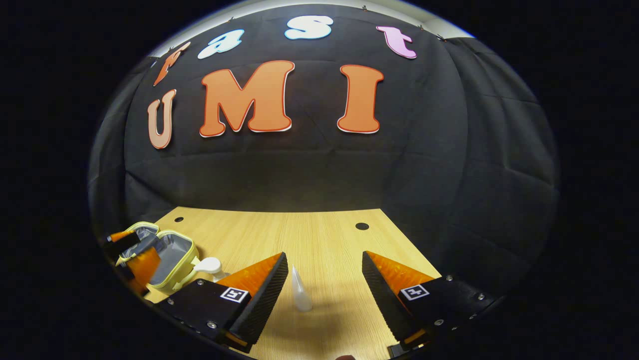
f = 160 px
> What's the distance to the spot at pixel 365,173 from the camera position?
62.9 centimetres
> Depth to the spot at pixel 406,122, please.
53.9 centimetres
> Between the spot at pixel 406,122 and the spot at pixel 381,225, what's the distance?
48.7 centimetres
> Camera-to-spot at pixel 422,129 range?
55.5 centimetres
> Can you tell how far the spot at pixel 381,225 is from the camera?
59.2 centimetres
> What's farther from the viewpoint: the spot at pixel 254,225 or the spot at pixel 434,284?
the spot at pixel 254,225
> What's the length of the vector from the spot at pixel 422,129 to the spot at pixel 254,225?
84.6 centimetres
> How far does the spot at pixel 438,157 lie from the point of view of this shot?
54.6 centimetres
